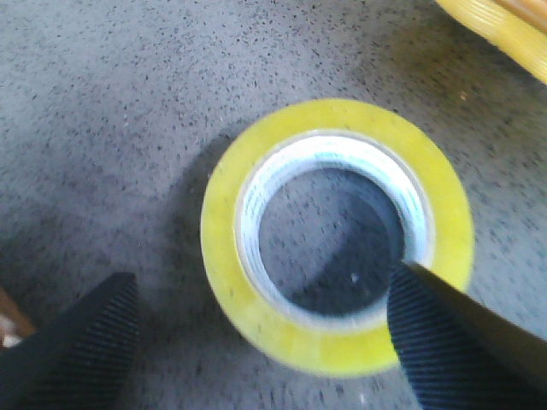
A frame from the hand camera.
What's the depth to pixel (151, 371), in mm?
I'd estimate 213 mm.
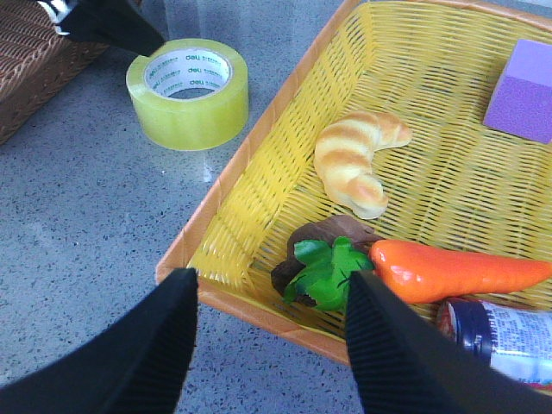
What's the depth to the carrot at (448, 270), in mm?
I'd estimate 272 mm.
